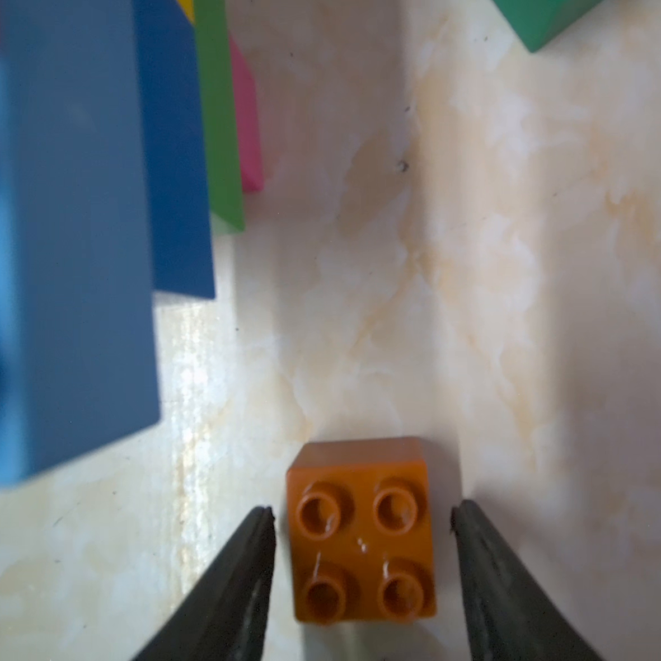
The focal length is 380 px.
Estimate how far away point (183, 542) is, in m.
0.104
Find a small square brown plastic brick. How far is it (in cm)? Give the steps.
Location: (360, 522)
Edges: (289, 536), (431, 528)
Apparent size = sqrt((431 - 289)^2 + (536 - 528)^2) = 142 px
Real size ≈ 3.2 cm
Distance from the camera = focal length * real size / apparent size = 380 * 3.2 / 142 = 8.6 cm
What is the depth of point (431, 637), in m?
0.101
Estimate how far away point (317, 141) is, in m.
0.108
